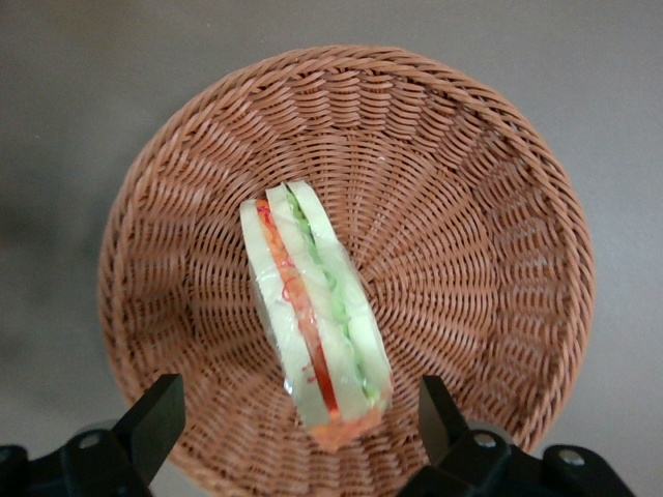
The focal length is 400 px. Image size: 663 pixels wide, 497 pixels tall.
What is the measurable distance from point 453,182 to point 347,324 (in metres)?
0.14

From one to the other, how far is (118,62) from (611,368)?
421 millimetres

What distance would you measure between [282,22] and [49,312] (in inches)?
10.41

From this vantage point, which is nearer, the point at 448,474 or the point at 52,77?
the point at 448,474

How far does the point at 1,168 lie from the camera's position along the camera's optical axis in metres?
0.28

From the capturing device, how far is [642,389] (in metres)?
0.30

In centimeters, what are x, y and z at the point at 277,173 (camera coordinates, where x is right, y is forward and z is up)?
(-3.8, 27.0, 5.4)

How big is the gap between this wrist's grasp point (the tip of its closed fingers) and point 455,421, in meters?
0.07

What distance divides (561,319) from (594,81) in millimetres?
174

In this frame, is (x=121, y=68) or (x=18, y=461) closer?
(x=18, y=461)

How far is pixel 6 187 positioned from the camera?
28.0cm

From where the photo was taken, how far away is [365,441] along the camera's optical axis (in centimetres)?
28.6

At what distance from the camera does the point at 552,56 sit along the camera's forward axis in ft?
0.92

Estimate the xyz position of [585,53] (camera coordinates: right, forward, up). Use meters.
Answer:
(0.178, 0.282, 0.142)

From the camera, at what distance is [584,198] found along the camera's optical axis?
0.29 metres

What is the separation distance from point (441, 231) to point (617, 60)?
17.6cm

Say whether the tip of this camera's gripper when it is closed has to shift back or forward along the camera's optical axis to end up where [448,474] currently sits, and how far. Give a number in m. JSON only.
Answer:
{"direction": "back", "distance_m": 0.078}

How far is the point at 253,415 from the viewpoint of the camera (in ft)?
0.94

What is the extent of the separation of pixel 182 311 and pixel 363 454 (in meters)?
0.16

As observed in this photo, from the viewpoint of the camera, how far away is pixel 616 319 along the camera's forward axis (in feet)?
0.98

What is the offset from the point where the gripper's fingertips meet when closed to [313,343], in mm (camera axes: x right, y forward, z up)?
(2, 22, 11)

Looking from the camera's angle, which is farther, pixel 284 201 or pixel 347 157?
pixel 347 157

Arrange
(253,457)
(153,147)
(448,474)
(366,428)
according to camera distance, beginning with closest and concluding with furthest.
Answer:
1. (448,474)
2. (366,428)
3. (153,147)
4. (253,457)

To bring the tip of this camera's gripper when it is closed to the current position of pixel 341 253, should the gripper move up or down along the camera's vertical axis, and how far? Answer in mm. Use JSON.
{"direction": "up", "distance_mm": 53}

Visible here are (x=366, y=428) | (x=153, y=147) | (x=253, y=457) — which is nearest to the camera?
(x=366, y=428)

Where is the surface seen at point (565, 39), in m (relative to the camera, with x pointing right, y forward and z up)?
(0.162, 0.281, 0.151)

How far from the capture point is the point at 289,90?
0.781 feet
